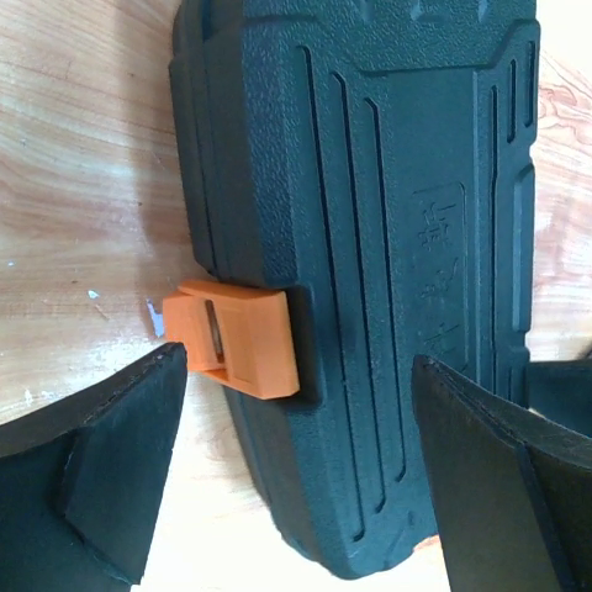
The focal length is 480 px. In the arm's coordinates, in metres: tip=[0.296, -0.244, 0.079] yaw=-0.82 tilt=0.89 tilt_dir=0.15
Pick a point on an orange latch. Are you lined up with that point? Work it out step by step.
Orange latch: pixel (232, 327)
Going straight down, the gripper lands at: (292, 358)
Gap right in the image ≈ -0.014 m
Gap up in the image ≈ 0.009 m
Image right, in the arm's axes = (cos(yaw), sin(yaw)) = (cos(-0.82), sin(-0.82)) = (0.682, -0.731)
Image up, in the arm's axes = (-sin(yaw), cos(yaw)) = (0.731, 0.682)
Move = gap right · image right + gap up · image up = -0.014 · (0.682, -0.731) + 0.009 · (0.731, 0.682) = (-0.003, 0.016) m
Goal = tip + move = (0.296, -0.244) + (-0.003, 0.016) = (0.293, -0.228) m
Length of the move = √((-0.003)² + 0.016²) = 0.016 m
Lined up (within 0.02 m)? 0.016 < 0.02, so yes
